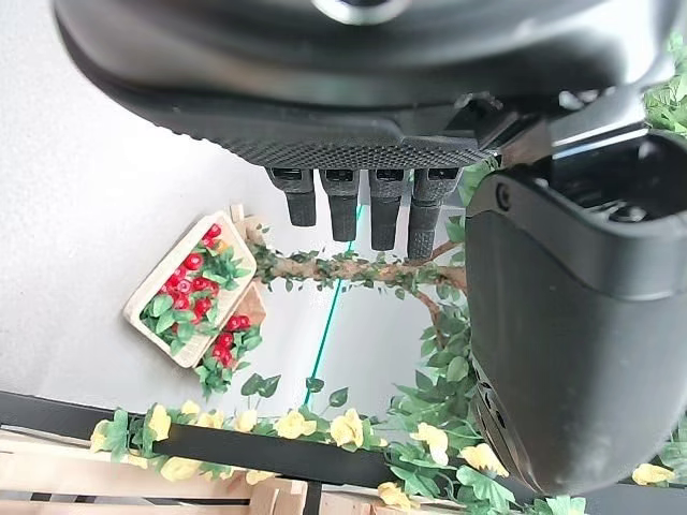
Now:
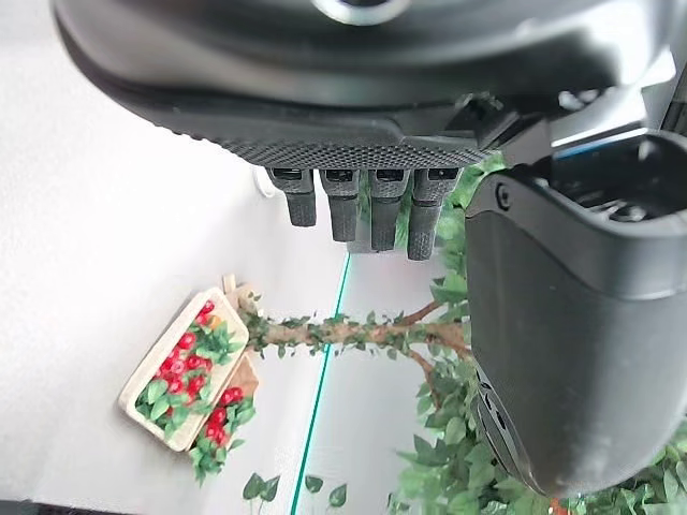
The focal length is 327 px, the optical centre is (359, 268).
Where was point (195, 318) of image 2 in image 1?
[201, 239]
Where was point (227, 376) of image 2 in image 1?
[233, 302]
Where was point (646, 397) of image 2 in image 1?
on the gripper
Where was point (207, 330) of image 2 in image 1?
[214, 253]
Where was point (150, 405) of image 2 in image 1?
[156, 318]
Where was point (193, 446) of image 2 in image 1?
[200, 364]
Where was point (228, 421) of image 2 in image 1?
[234, 345]
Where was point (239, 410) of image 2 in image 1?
[246, 337]
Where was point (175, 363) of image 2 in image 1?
[181, 282]
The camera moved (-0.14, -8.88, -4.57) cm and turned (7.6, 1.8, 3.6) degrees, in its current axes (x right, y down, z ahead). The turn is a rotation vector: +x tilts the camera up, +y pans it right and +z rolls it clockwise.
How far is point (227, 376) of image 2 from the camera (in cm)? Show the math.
Same point in image 1: (233, 302)
Lens distortion: small
Corrected for the turn = (233, 302) rotated by (-7.6, -1.8, -3.6) degrees = (222, 356)
Shift in y = 356 - 376 = -20 px
Pixels from centre = 356 - 268 = 88 px
Depth = (focal length * move down - pixels from centre * move ahead) / shift = (327 * (-8.88) - 88 * (-4.57)) / (-20) = (-2903.76 - (-402.16)) / (-20) = -2501.6 / (-20) = 125.1 cm
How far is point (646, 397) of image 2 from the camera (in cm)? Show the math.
Same point in image 1: it moves with the camera, so can't triangulate
Depth ~ 6.0 cm
